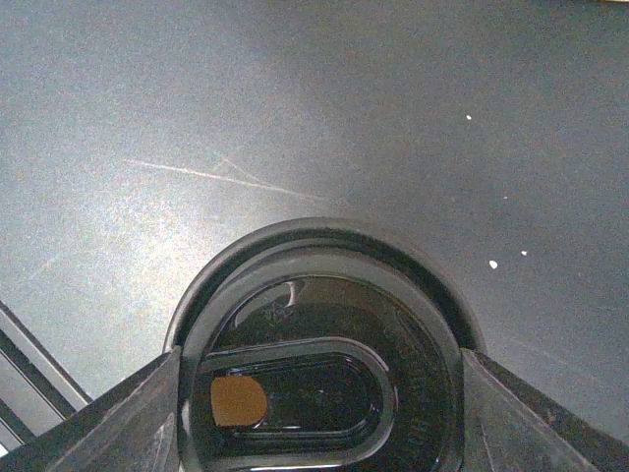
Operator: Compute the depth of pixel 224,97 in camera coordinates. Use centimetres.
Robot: 20.9
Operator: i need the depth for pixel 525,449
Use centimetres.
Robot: 6.1
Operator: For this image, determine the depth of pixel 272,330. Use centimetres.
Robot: 9.4
